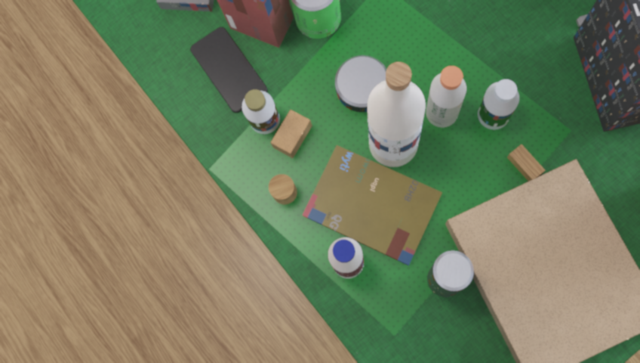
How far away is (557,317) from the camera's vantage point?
3.412 feet

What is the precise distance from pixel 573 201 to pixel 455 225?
17.5 cm

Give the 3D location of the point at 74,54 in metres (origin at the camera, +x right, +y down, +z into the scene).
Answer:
(-0.661, -0.340, 1.982)

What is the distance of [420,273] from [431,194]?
12.0 centimetres

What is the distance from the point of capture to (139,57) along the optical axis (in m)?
1.22

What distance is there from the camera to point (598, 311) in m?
1.04

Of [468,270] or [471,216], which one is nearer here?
[468,270]

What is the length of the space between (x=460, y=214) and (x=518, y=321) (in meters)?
0.17

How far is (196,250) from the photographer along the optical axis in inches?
72.43

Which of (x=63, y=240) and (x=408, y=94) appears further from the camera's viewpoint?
(x=63, y=240)

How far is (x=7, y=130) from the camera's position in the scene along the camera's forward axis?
6.395 ft

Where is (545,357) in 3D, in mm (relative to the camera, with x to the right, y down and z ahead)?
(315, 245, 1029)

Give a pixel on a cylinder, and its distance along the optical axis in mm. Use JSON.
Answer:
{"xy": [282, 189], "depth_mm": 1107}

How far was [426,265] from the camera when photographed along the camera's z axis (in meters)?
1.11

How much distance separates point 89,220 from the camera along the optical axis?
6.162ft

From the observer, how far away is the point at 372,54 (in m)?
1.19

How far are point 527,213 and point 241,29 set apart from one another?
53.3cm

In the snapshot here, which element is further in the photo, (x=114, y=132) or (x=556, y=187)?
(x=114, y=132)
